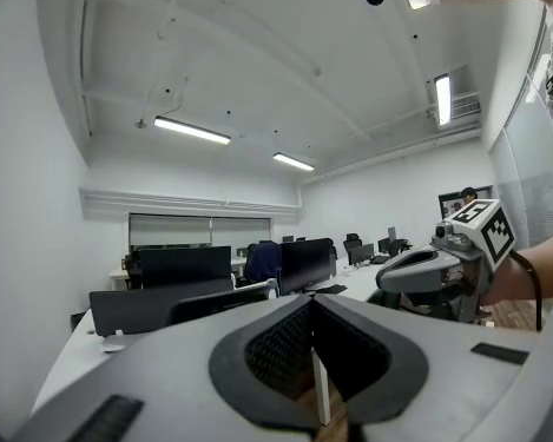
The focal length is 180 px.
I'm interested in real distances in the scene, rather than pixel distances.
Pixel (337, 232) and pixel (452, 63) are 4.79 meters apart.
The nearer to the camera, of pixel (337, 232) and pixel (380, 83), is pixel (380, 83).
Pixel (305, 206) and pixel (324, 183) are 1.03 meters apart.
